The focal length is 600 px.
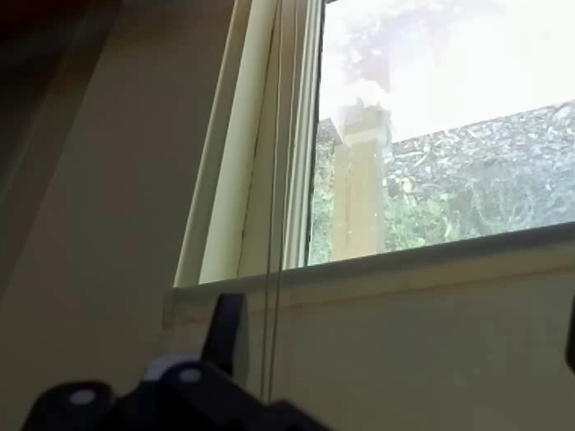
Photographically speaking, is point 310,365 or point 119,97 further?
point 119,97

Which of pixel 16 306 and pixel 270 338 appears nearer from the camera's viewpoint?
pixel 270 338

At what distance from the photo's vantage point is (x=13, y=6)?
24.29 inches

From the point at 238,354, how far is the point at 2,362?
319 mm

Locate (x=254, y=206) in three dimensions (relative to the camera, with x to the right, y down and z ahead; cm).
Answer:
(-2.6, -0.7, 48.8)

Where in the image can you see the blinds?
(276, 269)

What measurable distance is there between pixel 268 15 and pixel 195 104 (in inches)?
7.42

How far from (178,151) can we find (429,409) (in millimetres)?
299

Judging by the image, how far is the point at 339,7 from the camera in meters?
0.791

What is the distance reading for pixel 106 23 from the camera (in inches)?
26.81

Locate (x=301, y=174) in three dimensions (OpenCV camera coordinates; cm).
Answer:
(1.2, -3.5, 50.9)

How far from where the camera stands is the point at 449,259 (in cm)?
28.0

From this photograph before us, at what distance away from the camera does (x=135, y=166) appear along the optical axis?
1.574ft

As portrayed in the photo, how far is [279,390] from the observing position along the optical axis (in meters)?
0.281

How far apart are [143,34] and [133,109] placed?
5.04 inches

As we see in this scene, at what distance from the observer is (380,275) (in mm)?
290

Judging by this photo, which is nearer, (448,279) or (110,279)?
(448,279)

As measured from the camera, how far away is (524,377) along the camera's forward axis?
24.2 cm
